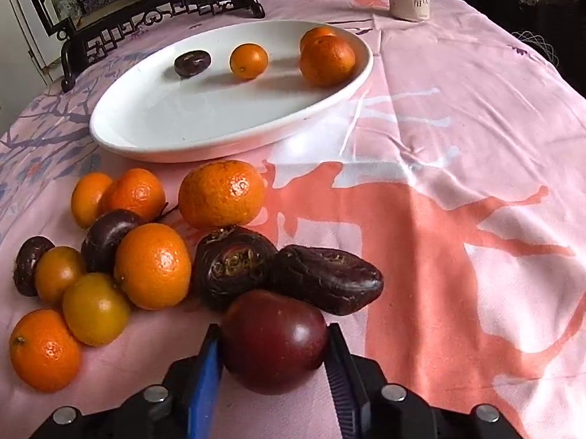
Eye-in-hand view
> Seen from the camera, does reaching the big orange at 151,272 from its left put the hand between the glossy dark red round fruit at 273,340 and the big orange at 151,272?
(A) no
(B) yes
(A) no
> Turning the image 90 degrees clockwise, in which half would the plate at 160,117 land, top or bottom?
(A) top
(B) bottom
(A) top
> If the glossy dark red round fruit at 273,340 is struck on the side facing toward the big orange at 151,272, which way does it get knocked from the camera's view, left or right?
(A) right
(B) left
(A) right
